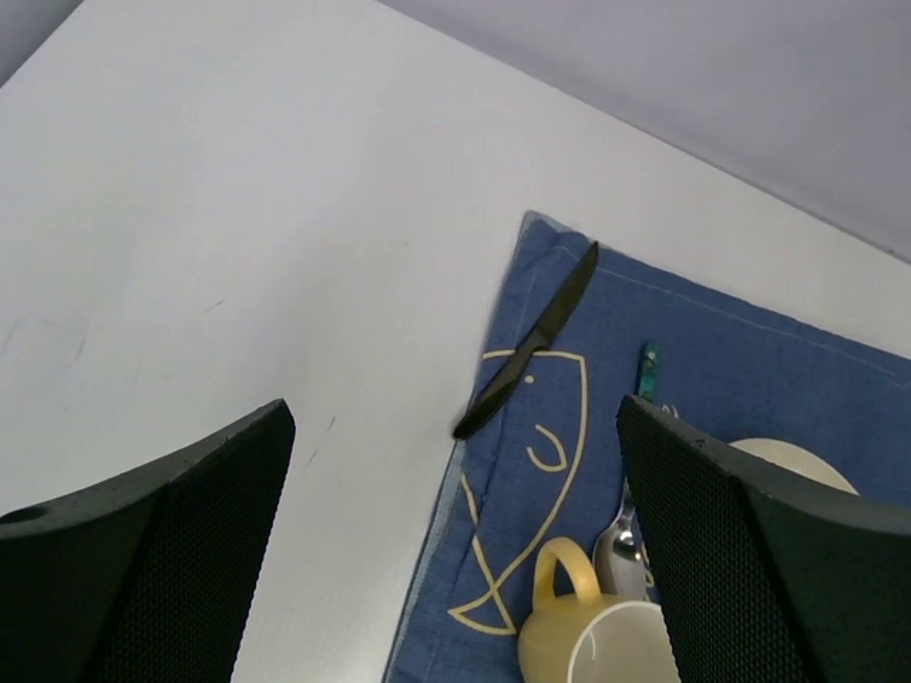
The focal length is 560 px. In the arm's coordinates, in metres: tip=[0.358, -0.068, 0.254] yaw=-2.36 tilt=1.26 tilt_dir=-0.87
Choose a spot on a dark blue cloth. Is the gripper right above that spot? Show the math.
Dark blue cloth: pixel (748, 370)
Spot straight below the gripper: (369, 499)
Gap right in the image ≈ 0.316 m
Gap up in the image ≈ 0.112 m
Image right, in the arm's axes = (cos(yaw), sin(yaw)) = (cos(-2.36), sin(-2.36)) = (-0.710, -0.704)
Image up, in the arm's axes = (-sin(yaw), cos(yaw)) = (0.704, -0.710)
Move = gap right × image right + gap up × image up = 0.316 × (-0.710, -0.704) + 0.112 × (0.704, -0.710) = (-0.146, -0.302) m
Target = tip + move = (0.358, -0.068) + (-0.146, -0.302) = (0.212, -0.370) m
Length of the move = √((-0.146)² + (-0.302)²) = 0.335 m
Lined up (within 0.02 m)? 0.335 ≥ 0.02, so no
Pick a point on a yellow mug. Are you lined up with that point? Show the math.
Yellow mug: pixel (595, 646)
Spot straight below the gripper: (369, 499)
Gap right in the image ≈ 0.143 m
Gap up in the image ≈ -0.090 m
Image right, in the arm's axes = (cos(yaw), sin(yaw)) = (cos(-2.36), sin(-2.36)) = (-0.710, -0.704)
Image up, in the arm's axes = (-sin(yaw), cos(yaw)) = (0.704, -0.710)
Move = gap right × image right + gap up × image up = 0.143 × (-0.710, -0.704) + (-0.090) × (0.704, -0.710) = (-0.165, -0.037) m
Target = tip + move = (0.358, -0.068) + (-0.165, -0.037) = (0.193, -0.105) m
Length of the move = √((-0.165)² + (-0.037)²) = 0.169 m
Lined up (within 0.02 m)? 0.169 ≥ 0.02, so no
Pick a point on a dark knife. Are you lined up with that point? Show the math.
Dark knife: pixel (567, 298)
Spot straight below the gripper: (369, 499)
Gap right in the image ≈ 0.152 m
Gap up in the image ≈ 0.162 m
Image right, in the arm's axes = (cos(yaw), sin(yaw)) = (cos(-2.36), sin(-2.36)) = (-0.710, -0.704)
Image up, in the arm's axes = (-sin(yaw), cos(yaw)) = (0.704, -0.710)
Move = gap right × image right + gap up × image up = 0.152 × (-0.710, -0.704) + 0.162 × (0.704, -0.710) = (0.006, -0.222) m
Target = tip + move = (0.358, -0.068) + (0.006, -0.222) = (0.364, -0.290) m
Length of the move = √(0.006² + (-0.222)²) = 0.222 m
Lined up (within 0.02 m)? 0.222 ≥ 0.02, so no
